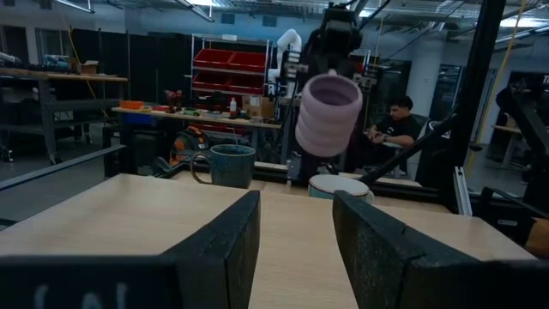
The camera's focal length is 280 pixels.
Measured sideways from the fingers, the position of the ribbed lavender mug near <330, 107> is 6.2 cm right.
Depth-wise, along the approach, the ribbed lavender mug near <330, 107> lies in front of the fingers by 28.3 cm.
